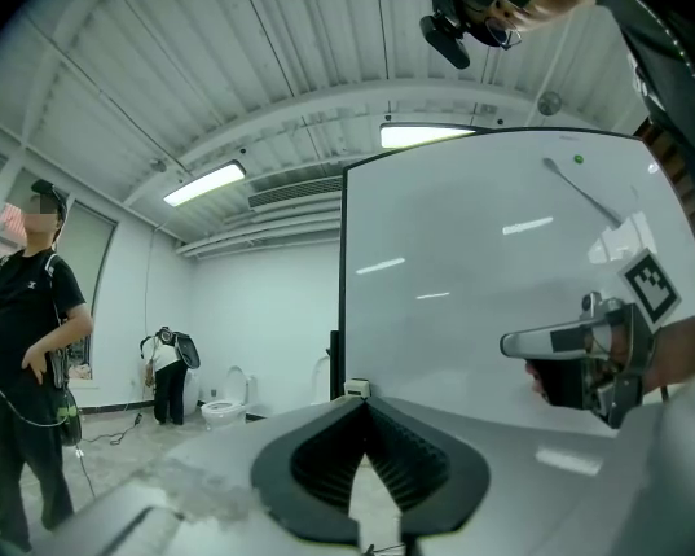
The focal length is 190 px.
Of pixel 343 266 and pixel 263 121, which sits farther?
pixel 263 121

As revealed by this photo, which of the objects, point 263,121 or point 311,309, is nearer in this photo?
point 263,121

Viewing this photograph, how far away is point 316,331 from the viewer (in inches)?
86.82

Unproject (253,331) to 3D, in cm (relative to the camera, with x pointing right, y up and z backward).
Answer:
(-127.3, -69.7, -242.4)

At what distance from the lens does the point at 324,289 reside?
7.674ft

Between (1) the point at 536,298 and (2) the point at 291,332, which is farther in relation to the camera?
(2) the point at 291,332

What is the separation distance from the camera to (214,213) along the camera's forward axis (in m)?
2.550

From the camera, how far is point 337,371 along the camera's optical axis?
0.463 meters

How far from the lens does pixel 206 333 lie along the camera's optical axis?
2.631 metres

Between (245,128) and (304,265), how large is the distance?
1.629 meters

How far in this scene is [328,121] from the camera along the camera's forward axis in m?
1.443

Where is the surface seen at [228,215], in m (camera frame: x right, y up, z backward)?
(-1.772, 0.946, -2.637)

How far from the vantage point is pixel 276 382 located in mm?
2125

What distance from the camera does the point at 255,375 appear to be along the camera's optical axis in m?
2.222

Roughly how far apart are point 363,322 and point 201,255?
12.352 feet

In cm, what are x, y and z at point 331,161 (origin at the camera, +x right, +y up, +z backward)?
(-15.2, 110.7, -172.1)

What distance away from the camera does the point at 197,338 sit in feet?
8.694

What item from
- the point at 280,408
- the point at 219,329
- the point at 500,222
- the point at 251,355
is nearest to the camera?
the point at 500,222

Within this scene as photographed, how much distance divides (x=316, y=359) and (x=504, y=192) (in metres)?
2.196

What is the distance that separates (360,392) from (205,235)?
359.9 cm

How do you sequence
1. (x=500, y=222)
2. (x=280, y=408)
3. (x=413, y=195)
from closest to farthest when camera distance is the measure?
(x=500, y=222) → (x=413, y=195) → (x=280, y=408)

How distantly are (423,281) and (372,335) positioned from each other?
0.581 ft

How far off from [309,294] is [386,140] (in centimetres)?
179.6
